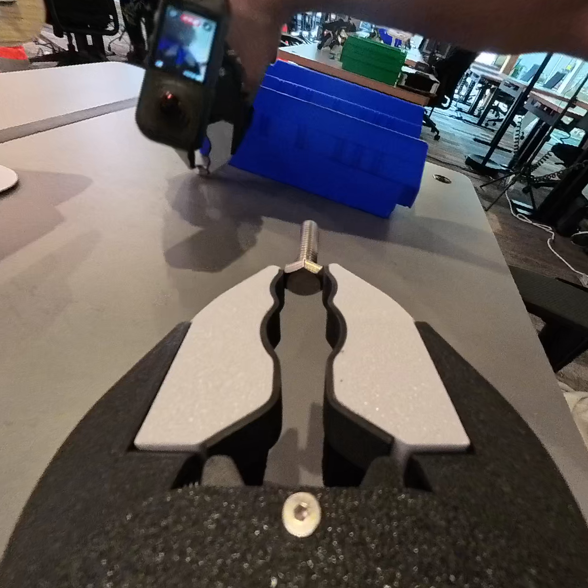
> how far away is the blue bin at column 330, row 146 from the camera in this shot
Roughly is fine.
36 cm or so.
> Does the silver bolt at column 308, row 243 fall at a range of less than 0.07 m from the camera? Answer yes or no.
No
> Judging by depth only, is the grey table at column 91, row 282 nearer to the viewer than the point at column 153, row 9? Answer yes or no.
Yes
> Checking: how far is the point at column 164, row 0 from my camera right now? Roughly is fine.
Looks like 21 cm.
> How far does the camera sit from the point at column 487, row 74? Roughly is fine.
Approximately 439 cm.
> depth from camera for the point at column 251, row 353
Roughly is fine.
It's roughly 8 cm from the lens.
